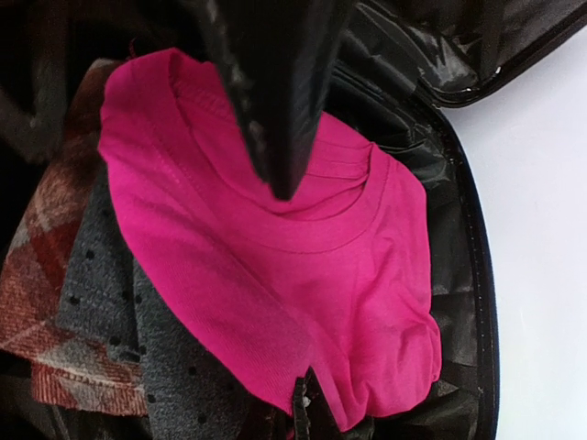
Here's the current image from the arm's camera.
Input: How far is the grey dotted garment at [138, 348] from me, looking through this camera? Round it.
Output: 11 cm
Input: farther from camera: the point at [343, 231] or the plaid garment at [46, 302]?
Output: The point at [343, 231]
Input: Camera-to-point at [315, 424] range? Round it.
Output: 6 cm
